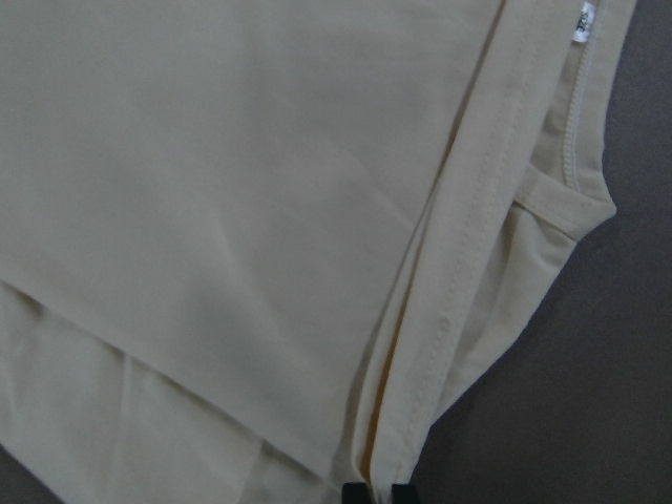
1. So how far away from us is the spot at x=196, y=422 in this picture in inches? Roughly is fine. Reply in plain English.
About 7 in.
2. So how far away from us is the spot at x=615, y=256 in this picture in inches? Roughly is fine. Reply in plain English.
About 7 in.
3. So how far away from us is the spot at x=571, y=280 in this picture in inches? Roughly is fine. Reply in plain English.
About 7 in.
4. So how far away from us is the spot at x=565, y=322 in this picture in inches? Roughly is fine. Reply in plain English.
About 7 in.
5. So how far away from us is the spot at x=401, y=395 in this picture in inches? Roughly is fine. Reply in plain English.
About 6 in.
